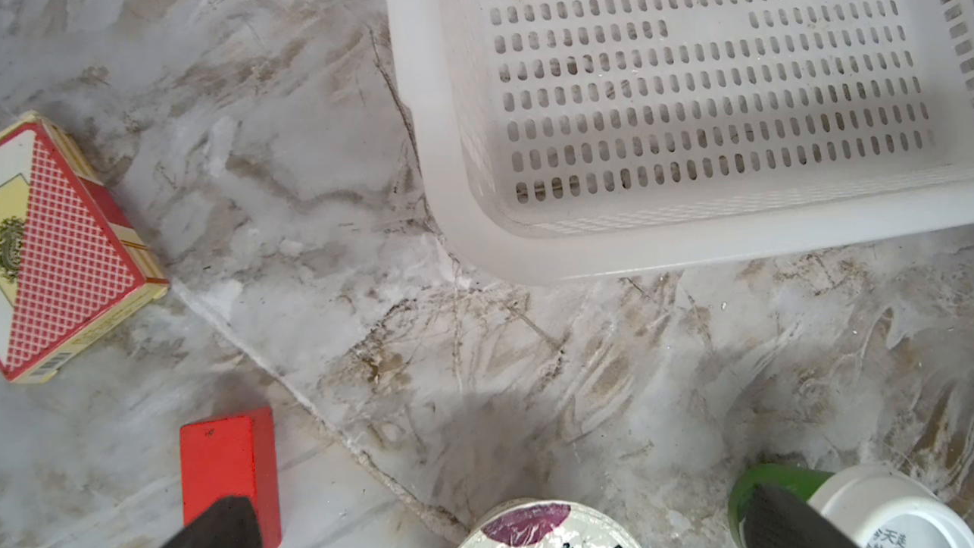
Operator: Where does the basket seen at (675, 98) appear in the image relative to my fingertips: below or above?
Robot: In the image, the basket seen at (675, 98) is above the fingertips.
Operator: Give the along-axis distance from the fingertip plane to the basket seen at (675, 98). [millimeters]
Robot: Looks like 216 mm.
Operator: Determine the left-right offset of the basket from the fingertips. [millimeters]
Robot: 94 mm right to line up with the basket.
